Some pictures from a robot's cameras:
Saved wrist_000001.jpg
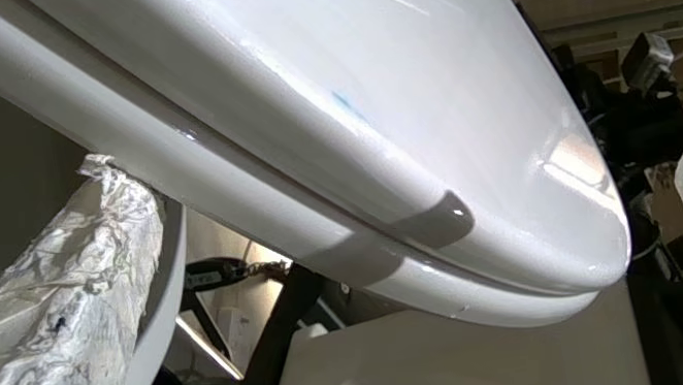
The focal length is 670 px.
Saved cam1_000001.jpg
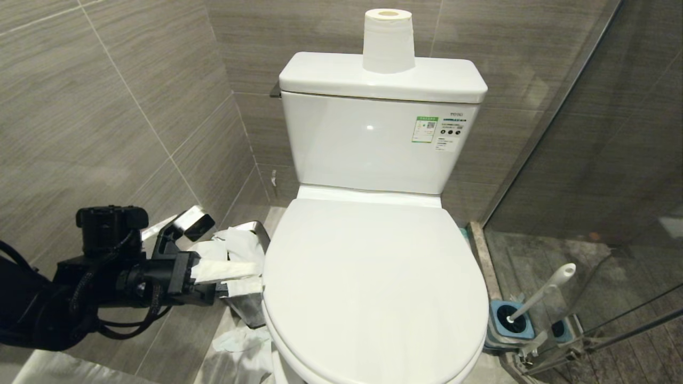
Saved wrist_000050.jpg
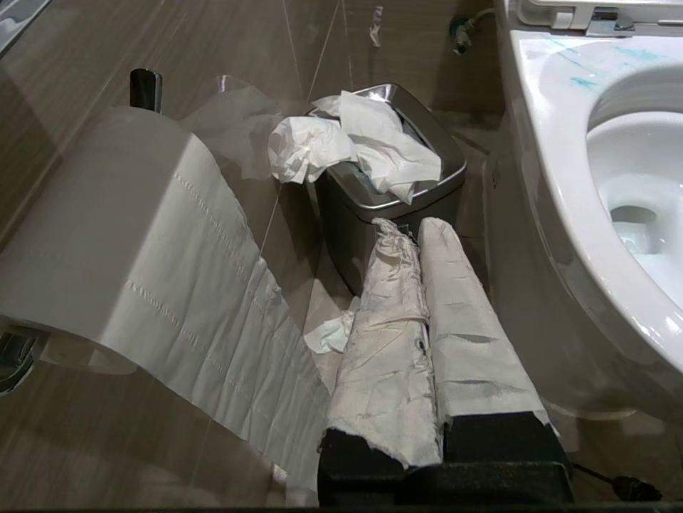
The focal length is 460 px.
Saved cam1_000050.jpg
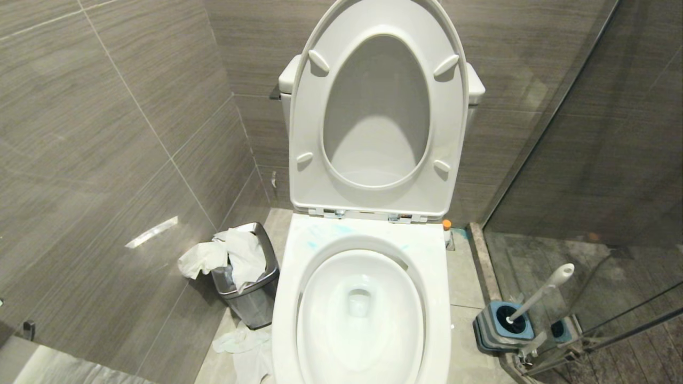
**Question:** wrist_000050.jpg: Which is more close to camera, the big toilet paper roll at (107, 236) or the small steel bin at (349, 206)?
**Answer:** The big toilet paper roll.

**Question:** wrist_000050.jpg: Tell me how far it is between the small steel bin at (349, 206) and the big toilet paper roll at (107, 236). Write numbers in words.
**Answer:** Seventeen inches.

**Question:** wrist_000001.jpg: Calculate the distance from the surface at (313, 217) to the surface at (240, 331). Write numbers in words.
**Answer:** Twenty-nine inches.

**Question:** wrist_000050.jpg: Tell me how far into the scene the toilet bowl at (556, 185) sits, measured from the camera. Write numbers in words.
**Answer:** Seventeen inches.

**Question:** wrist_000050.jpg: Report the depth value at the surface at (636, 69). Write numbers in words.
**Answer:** Twenty inches.

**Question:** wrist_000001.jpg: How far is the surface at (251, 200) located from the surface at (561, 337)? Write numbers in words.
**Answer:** Eleven inches.

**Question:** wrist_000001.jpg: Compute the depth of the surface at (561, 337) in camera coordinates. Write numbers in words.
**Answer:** Fourteen inches.

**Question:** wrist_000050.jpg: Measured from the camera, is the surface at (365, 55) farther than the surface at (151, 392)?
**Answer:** Yes.

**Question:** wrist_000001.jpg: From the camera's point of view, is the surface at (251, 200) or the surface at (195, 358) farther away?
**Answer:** The surface at (195, 358).

